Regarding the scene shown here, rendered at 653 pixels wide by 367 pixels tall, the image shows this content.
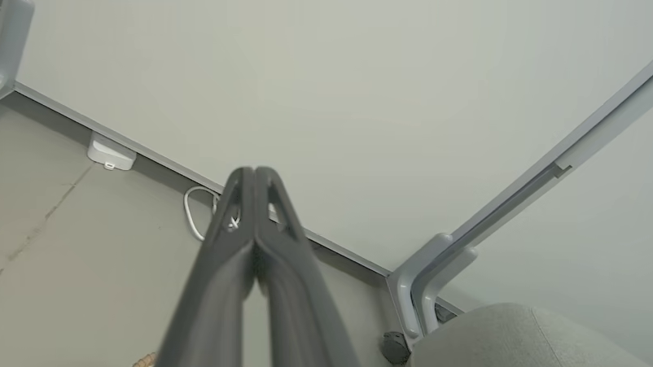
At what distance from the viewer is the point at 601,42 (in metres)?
0.71

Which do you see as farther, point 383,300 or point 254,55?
point 383,300

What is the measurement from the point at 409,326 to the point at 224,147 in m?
0.56

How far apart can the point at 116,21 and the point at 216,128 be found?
0.844 feet

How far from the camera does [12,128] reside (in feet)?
2.18

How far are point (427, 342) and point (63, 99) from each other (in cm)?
80.2

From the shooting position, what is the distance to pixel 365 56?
686mm

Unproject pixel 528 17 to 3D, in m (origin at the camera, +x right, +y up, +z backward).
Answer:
(0.326, 0.270, -0.671)

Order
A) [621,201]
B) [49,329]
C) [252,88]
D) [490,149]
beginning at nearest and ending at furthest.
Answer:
1. [49,329]
2. [252,88]
3. [490,149]
4. [621,201]

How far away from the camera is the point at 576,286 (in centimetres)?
106.4

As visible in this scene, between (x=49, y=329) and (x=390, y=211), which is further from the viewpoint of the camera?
(x=390, y=211)

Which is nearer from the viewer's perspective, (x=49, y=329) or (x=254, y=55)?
(x=49, y=329)

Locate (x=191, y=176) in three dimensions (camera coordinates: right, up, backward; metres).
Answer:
(-0.277, 0.014, -0.794)

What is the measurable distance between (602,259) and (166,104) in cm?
102.6

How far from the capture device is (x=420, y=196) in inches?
34.36

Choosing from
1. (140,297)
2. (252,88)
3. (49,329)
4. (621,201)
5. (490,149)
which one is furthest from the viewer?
(621,201)

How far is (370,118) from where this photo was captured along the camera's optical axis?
756mm

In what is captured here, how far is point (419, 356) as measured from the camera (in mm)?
743

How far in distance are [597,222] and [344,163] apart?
1.870 ft

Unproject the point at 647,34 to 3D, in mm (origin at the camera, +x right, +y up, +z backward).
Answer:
(531, 248, -705)

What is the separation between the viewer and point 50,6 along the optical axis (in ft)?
1.91

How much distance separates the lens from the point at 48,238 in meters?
0.58

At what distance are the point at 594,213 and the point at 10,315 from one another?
1.08 meters
